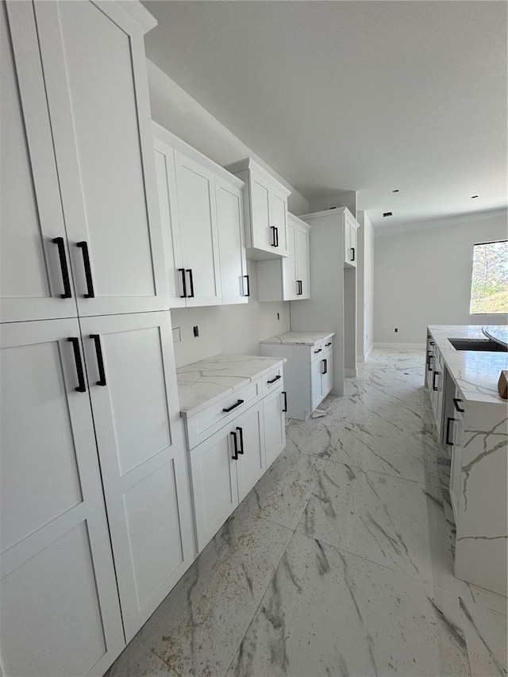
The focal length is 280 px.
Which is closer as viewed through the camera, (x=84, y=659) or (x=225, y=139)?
(x=84, y=659)

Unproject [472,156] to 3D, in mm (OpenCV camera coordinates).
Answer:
(2684, -2231, 3398)

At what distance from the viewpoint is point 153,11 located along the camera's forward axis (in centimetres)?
152

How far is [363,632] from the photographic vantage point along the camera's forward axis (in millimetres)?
1197

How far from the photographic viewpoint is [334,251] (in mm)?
3699

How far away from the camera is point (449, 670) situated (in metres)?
1.07

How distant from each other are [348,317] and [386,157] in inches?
84.2

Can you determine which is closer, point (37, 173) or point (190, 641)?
point (37, 173)

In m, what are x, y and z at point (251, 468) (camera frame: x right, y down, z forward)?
(-0.02, 0.90, 1.92)

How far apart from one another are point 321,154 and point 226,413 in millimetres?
3058

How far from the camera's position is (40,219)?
0.81 metres

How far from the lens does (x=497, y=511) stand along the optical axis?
129 centimetres

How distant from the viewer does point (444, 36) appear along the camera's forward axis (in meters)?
1.75

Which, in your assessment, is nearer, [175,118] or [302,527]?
[302,527]

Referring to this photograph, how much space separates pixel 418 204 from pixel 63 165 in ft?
19.7

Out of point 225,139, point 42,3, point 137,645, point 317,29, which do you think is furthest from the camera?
point 225,139

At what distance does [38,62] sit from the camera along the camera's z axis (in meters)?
0.79

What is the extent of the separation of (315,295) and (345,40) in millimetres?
2514

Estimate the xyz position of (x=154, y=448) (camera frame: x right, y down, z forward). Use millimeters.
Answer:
(-428, 474, 1190)

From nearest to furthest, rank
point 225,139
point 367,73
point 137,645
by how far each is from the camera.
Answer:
point 137,645, point 367,73, point 225,139

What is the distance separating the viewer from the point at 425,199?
4.93 m

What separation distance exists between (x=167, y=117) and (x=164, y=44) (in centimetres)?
37

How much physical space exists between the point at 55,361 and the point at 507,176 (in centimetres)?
587
